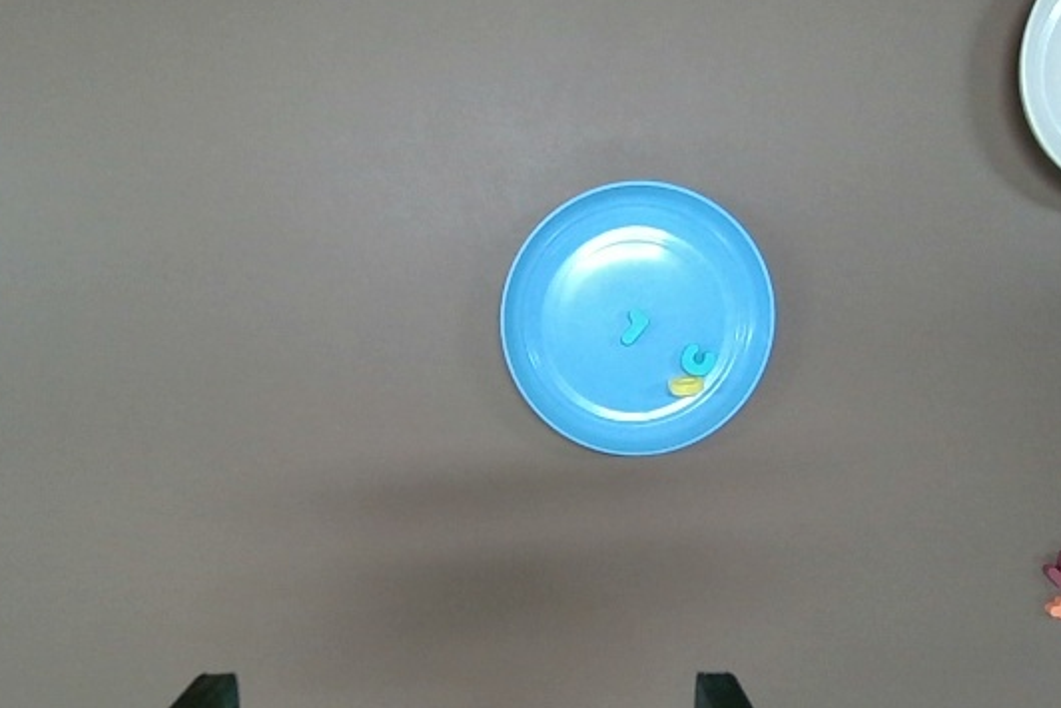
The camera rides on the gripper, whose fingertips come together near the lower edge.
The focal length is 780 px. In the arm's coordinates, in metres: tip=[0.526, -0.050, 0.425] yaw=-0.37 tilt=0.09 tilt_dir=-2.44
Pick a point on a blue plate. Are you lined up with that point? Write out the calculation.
Blue plate: at (639, 290)
Where the gripper would land: (528, 389)
Error right in the picture ≈ 0.082 m
Error up in the picture ≈ 0.070 m
Picture right, in the arm's axes = (cos(yaw), sin(yaw)) = (cos(-0.37), sin(-0.37)) = (0.932, -0.362)
Picture up, in the arm's axes = (-sin(yaw), cos(yaw)) = (0.362, 0.932)
Move = error right × picture right + error up × picture up = 0.082 × (0.932, -0.362) + 0.070 × (0.362, 0.932) = (0.102, 0.036) m
New position = tip + move = (0.526, -0.050) + (0.102, 0.036) = (0.628, -0.014) m
Length of the move = √(0.102² + 0.036²) = 0.108 m
Lined up (within 0.02 m)? 0.108 ≥ 0.02, so no
